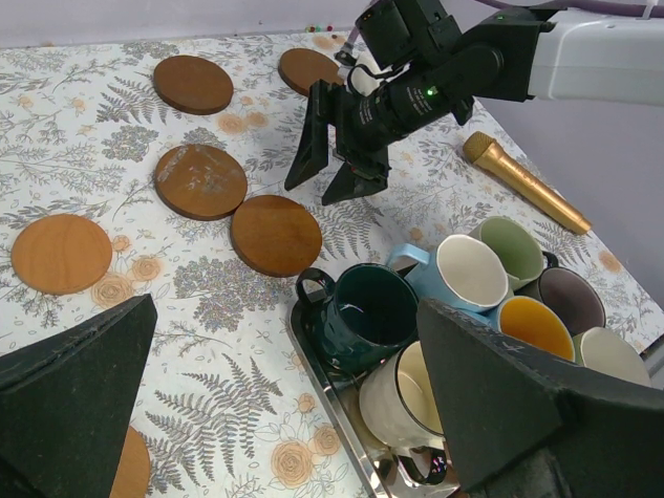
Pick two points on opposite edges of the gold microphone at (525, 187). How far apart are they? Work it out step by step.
Real size ≈ 23.6 cm
Edges: (468, 138), (580, 234)
Size in the image = sqrt((580 - 468)^2 + (234 - 138)^2) = 148 px
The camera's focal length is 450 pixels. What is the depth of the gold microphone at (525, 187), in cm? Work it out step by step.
Distance = focal length * real size / size in the image = 450 * 23.6 / 148 = 71.8 cm
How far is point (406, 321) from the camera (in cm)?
44.6
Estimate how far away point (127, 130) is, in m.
0.555
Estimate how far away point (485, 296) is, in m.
0.445
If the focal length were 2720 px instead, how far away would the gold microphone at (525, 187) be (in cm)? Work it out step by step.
Distance = focal length * real size / size in the image = 2720 * 23.6 / 148 = 433.7 cm
